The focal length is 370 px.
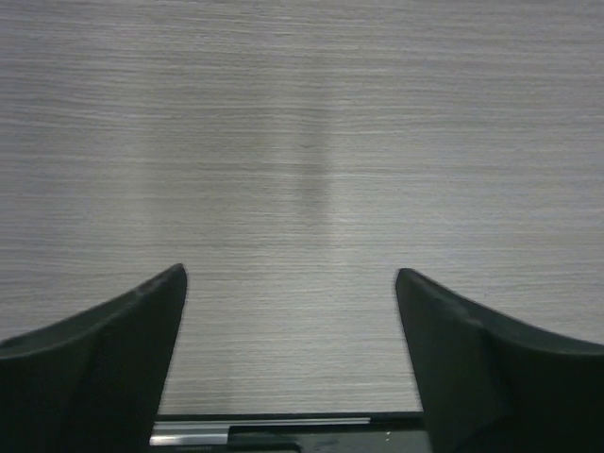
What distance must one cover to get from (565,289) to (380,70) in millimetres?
267

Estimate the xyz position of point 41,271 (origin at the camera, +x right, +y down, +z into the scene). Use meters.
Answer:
(-0.224, 0.037, 0.314)

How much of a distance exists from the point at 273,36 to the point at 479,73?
0.177 m

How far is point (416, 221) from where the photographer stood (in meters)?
0.329

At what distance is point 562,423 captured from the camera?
62mm

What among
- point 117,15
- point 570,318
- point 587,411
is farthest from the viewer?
point 570,318

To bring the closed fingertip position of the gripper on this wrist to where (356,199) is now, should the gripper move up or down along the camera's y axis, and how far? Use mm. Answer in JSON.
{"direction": "up", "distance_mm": 43}

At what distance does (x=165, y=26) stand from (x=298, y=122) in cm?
12.9

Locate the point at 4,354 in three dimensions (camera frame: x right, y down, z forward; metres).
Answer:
(-0.053, 0.022, 0.065)

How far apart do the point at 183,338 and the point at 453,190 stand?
274 mm

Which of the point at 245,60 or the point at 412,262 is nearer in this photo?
the point at 245,60

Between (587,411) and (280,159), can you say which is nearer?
(587,411)

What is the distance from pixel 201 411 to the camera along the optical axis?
34.3 centimetres

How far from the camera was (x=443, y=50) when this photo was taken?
1.011 feet

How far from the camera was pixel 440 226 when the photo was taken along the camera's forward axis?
33.1 cm

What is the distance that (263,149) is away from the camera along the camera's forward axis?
0.311 metres

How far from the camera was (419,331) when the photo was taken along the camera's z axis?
12.4 centimetres

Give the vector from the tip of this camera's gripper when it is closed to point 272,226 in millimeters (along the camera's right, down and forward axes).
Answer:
(-23, -20, 172)

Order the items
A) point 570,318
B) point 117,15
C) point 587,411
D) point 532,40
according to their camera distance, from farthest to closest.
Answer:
point 570,318
point 532,40
point 117,15
point 587,411

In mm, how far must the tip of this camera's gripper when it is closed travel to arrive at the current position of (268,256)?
178

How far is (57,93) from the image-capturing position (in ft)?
0.966

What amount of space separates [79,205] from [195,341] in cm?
15.3

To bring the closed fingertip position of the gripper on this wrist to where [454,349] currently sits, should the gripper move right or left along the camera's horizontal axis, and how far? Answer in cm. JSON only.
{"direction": "right", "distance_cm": 4.3}

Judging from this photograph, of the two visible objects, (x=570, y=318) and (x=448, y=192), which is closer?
(x=448, y=192)

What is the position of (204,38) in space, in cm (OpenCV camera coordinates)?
(-7.9, -15.3, 29.5)

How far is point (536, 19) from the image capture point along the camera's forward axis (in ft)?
1.014

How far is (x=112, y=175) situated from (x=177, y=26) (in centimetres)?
13.1
